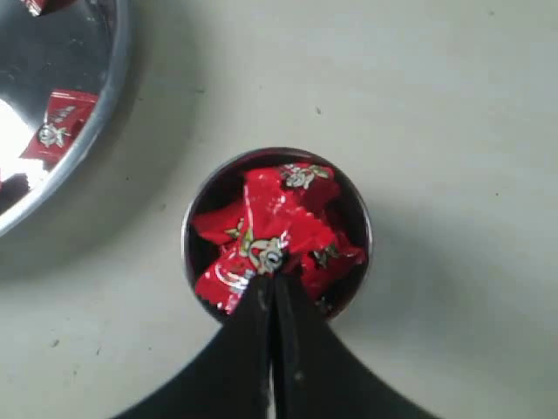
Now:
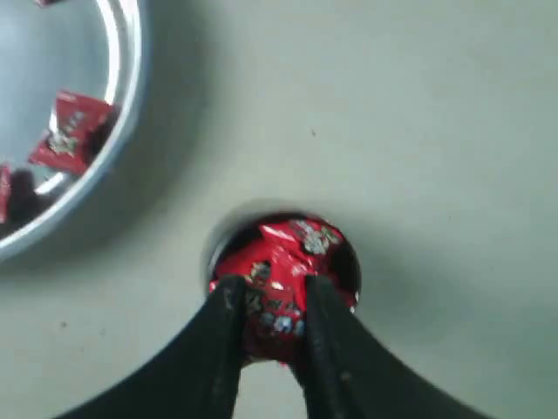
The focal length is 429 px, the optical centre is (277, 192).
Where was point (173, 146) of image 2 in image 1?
[169, 134]
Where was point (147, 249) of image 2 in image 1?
[146, 245]
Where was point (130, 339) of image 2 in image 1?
[130, 351]
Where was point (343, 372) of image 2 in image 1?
on the gripper
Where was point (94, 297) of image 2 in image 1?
[90, 303]
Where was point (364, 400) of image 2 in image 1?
on the gripper
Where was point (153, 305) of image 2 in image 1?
[154, 309]
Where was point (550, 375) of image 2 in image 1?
out of view
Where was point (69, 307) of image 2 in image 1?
[63, 317]
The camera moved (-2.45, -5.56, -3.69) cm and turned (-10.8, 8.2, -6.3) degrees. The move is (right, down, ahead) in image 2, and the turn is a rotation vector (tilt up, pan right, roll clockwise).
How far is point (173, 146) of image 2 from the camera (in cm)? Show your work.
In image 1: (169, 134)
Lens distortion: small
With the camera's turn undone = (169, 134) rotated by (10.8, -8.2, 6.3) degrees = (106, 27)
Disparity in y = 27 - 146 = -119 px
Pixels from centre = 27 - 192 = -165 px
Depth = (focal length · move down - pixels from centre · move ahead) / disparity = (429 · (-5.56) - (-165) · (-3.69)) / (-119) = (-2385.24 - 608.85) / (-119) = -2994.09 / (-119) = 25.2 cm
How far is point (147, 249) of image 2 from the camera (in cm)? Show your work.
In image 1: (146, 245)
Lens distortion: small
With the camera's turn undone = (146, 245) rotated by (10.8, -8.2, 6.3) degrees = (75, 146)
Disparity in y = 146 - 249 = -103 px
Pixels from centre = 146 - 192 = -46 px
Depth = (focal length · move down - pixels from centre · move ahead) / disparity = (429 · (-5.56) - (-46) · (-3.69)) / (-103) = (-2385.24 - 169.74) / (-103) = -2554.98 / (-103) = 24.8 cm
